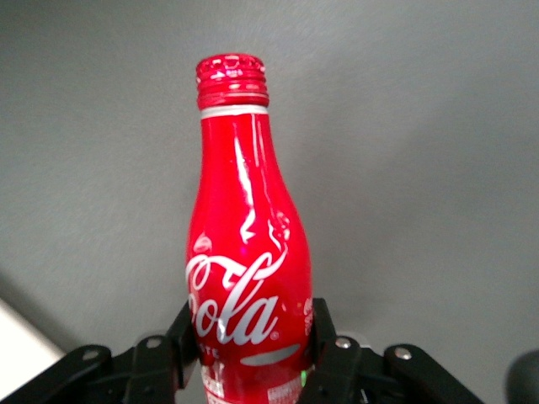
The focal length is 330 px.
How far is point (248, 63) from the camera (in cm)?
11.1
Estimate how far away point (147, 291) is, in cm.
23.0
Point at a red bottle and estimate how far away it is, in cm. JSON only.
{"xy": [248, 271], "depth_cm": 10.3}
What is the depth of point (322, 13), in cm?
22.6
